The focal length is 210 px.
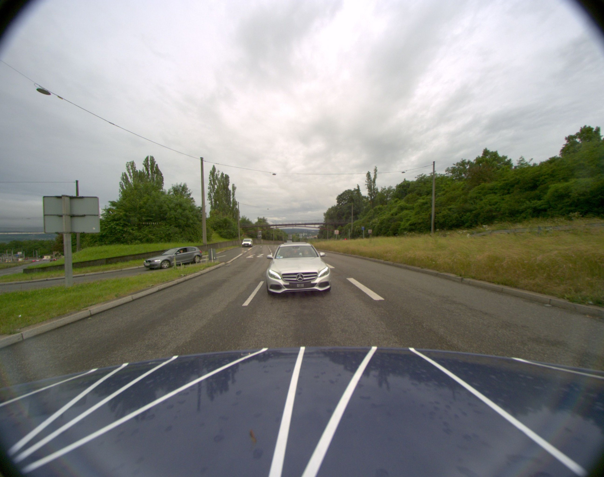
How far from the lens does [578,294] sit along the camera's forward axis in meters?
4.40

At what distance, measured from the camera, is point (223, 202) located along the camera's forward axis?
73.5 m

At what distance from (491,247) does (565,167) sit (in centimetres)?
2282

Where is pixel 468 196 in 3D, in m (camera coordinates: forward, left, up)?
(32.42, -25.20, 6.83)

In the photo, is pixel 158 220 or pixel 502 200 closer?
pixel 502 200

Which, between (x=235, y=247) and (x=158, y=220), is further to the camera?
(x=235, y=247)

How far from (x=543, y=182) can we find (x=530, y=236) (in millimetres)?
22205

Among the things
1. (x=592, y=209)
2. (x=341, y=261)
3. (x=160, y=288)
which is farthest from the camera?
(x=592, y=209)

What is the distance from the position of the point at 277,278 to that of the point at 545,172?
32349 mm

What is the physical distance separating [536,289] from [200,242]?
1254 inches

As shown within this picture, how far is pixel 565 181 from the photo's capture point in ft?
68.1

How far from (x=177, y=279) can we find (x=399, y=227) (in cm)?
4083

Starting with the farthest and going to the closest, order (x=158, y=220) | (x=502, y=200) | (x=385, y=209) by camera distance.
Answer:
(x=385, y=209) > (x=158, y=220) > (x=502, y=200)

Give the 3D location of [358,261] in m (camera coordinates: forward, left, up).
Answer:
(14.72, -3.87, -1.44)

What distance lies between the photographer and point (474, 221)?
86.5 ft

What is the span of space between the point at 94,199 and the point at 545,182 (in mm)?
35866

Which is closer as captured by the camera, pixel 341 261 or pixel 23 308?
pixel 23 308

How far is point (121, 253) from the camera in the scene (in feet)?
64.6

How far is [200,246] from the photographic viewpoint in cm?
2482

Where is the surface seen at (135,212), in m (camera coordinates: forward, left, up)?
(26.17, 20.65, 3.46)

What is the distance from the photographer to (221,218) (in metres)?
47.7

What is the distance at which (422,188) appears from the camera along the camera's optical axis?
163 feet

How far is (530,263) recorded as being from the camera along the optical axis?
5734mm
